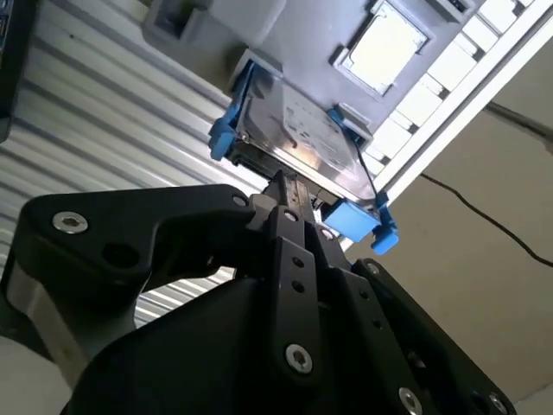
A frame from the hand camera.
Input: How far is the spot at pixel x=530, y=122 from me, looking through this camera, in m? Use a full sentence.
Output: The spot at pixel x=530, y=122 lies at roughly 0.533 metres from the camera.
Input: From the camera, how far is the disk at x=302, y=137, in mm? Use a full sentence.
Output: Looking through the camera, the disk at x=302, y=137 is about 215 millimetres away.
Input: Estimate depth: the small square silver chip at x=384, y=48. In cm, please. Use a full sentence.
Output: In camera coordinates, the small square silver chip at x=384, y=48 has a depth of 28.0 centimetres.
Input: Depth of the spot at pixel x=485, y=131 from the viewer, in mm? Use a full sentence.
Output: The spot at pixel x=485, y=131 sits 1203 millimetres from the camera.
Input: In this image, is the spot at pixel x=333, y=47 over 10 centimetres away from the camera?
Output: yes
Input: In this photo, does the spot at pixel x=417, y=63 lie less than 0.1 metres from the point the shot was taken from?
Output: no
